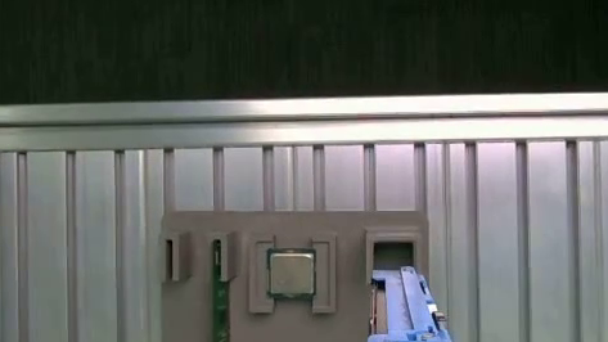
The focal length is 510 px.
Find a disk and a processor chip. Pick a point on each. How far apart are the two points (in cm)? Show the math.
Disk: at (404, 325), depth ≈ 17.6 cm
Processor chip: at (291, 273), depth ≈ 37.8 cm
Gap across the image ≈ 7.7 cm
Depth gap = 37.8 − 17.6 = 20.2 cm
Total distance = √(gap across the image² + depth gap²) = √(7.7² + 20.2²) = 21.6 cm
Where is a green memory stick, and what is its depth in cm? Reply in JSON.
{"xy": [221, 312], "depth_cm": 37.7}
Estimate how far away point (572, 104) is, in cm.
39.7
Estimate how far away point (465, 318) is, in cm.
39.7
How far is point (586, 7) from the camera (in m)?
1.217
